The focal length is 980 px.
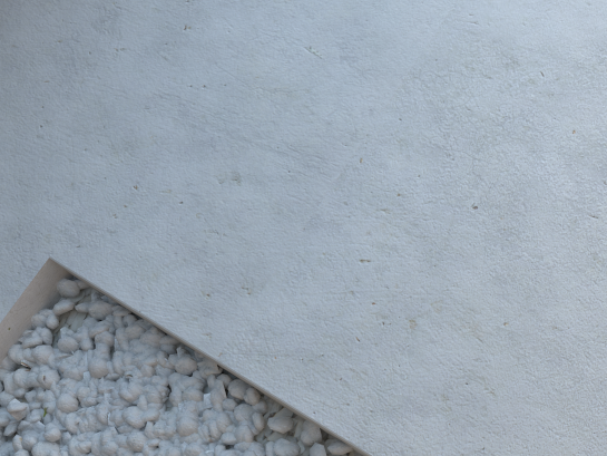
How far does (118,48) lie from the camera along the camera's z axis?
2120mm

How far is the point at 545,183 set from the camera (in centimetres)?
174

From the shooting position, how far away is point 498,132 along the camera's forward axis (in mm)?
1810

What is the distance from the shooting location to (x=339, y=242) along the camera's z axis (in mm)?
1806

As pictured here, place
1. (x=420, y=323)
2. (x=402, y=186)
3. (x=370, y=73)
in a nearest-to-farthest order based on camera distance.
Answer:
(x=420, y=323) < (x=402, y=186) < (x=370, y=73)

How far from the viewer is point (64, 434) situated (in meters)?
1.89

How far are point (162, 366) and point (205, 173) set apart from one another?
380 mm

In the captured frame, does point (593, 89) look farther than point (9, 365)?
No

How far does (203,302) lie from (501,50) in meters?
0.74

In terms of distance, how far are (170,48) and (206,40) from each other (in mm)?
78

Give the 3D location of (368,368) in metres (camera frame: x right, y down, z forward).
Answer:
(0.11, 0.24, 1.69)

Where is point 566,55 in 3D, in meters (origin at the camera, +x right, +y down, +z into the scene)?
(0.50, -0.33, 1.84)

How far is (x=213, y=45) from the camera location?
6.76 feet

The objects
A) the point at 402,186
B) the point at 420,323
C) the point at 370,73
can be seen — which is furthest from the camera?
the point at 370,73

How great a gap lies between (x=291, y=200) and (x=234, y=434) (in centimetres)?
45

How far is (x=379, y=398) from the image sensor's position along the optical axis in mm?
1667

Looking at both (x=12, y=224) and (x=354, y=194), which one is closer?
(x=354, y=194)

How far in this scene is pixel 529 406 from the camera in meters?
1.59

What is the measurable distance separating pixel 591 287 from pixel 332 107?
62 cm

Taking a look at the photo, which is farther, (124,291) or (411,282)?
(124,291)

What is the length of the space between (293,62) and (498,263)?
1.98 feet

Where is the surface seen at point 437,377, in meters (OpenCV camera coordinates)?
(0.23, 0.25, 1.65)

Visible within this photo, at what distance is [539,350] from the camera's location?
1.63 metres
